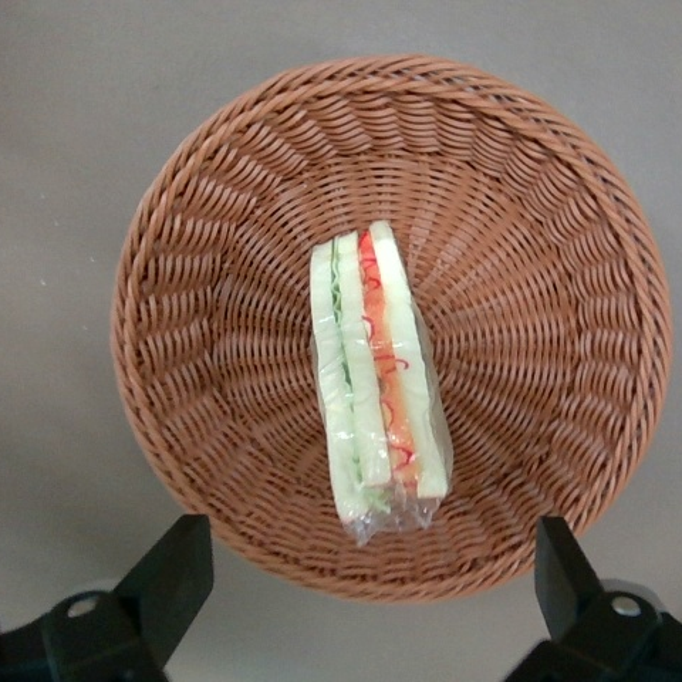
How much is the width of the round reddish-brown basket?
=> 28.8 centimeters
